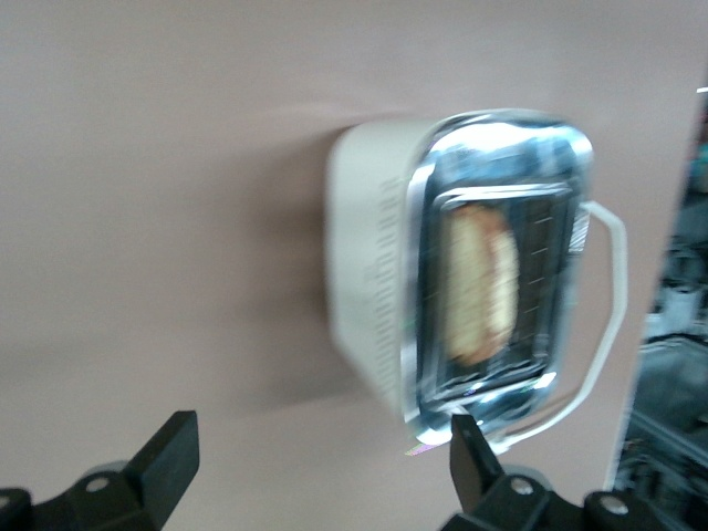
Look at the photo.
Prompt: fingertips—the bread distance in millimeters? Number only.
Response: 177

